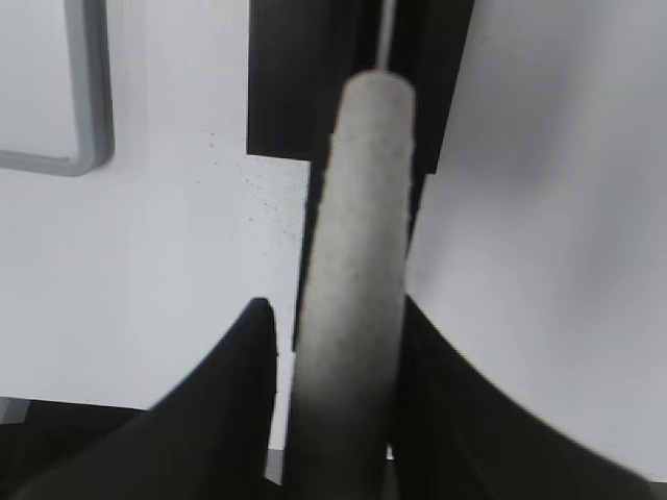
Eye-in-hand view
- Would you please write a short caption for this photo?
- Pale handle-like object between black gripper fingers
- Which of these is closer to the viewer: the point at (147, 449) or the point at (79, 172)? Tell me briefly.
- The point at (147, 449) is closer to the camera.
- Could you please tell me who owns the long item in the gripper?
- I'm afraid the photo can't show who owns it.
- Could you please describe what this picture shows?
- A long, pale, rounded object with a thin rod at its far end sits between two black gripper fingers above a white surface, with a black rectangular shape behind it and a grey-edged item at the top left.
